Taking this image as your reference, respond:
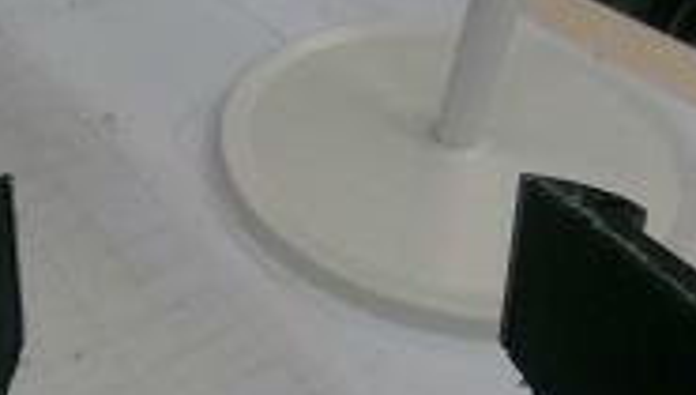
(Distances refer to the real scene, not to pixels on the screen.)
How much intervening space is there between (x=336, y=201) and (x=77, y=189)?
0.110 meters

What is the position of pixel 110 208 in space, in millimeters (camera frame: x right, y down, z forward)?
(-98, 5, 329)

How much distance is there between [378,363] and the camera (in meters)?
0.289

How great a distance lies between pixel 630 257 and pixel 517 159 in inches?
11.27

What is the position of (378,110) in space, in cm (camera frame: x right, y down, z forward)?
(1.2, -4.0, 38.6)

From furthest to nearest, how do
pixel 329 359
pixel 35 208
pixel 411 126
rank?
pixel 411 126 → pixel 35 208 → pixel 329 359

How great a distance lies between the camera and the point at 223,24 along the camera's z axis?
45.2 centimetres

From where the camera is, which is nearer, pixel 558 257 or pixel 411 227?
pixel 558 257

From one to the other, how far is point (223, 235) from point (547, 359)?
9.33 inches

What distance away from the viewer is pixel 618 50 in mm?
480

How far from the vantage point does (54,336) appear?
276mm

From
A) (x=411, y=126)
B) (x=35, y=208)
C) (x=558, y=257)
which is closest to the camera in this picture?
(x=558, y=257)

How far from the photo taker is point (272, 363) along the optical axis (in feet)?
0.926

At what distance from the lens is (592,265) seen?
92 mm

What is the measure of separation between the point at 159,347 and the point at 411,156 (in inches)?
5.61

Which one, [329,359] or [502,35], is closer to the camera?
[329,359]

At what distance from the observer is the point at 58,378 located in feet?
0.864

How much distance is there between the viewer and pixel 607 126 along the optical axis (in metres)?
0.396

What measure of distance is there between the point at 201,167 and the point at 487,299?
13.3 centimetres

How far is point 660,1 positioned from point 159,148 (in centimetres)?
149.9

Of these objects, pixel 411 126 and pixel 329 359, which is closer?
pixel 329 359

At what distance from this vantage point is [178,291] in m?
0.300

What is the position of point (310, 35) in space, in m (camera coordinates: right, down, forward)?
(-0.021, -0.084, 0.432)
